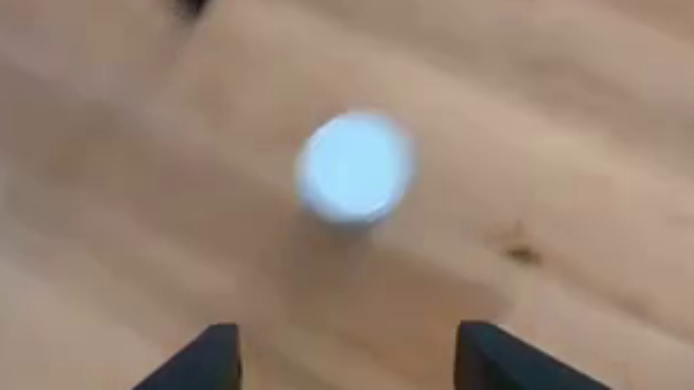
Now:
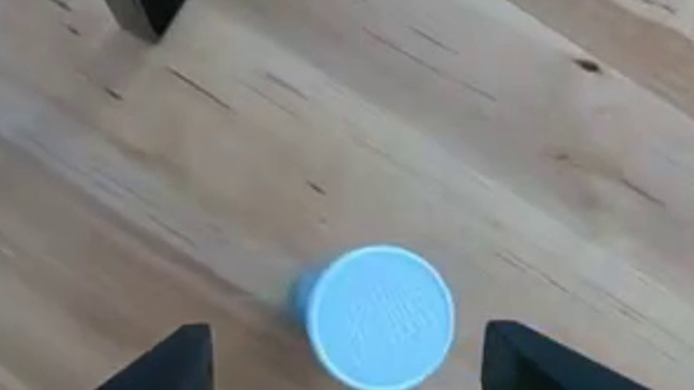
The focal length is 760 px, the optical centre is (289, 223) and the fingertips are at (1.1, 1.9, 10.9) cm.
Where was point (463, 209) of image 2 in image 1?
[451, 116]
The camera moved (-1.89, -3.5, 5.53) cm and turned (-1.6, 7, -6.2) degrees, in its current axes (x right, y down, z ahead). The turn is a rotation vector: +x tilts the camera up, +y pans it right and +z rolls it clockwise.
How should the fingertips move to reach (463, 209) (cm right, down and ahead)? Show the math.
In image 1: (451, 116)
Lens distortion: small
With the camera's turn undone = (451, 116) rotated by (1.6, -7, 6.2) degrees = (368, 109)
Shift in y = 109 − 209 = -100 px
Pixels from centre = 109 − 223 = -114 px
Depth = (focal length × move down − pixels from centre × move ahead) ÷ shift = (760 × (-3.5) − (-114) × 5.53) ÷ (-100) = (-2660 − (-630.42)) ÷ (-100) = -2029.58 ÷ (-100) = 20.3 cm
Right of the camera = (x − centre x) × depth ÷ focal length = (463 − 289) × 20.3 ÷ 760 = 4.6 cm
Down from the camera = (y − centre y) × depth ÷ focal length = (209 − 223) × 20.3 ÷ 760 = -0.4 cm
From the fingertips = (right, down, depth) − fingertips = (4.6, -0.4, 20.3) − (1.1, 1.9, 10.9) = (3.5, -2.3, 9.4) cm
Between the fingers? no
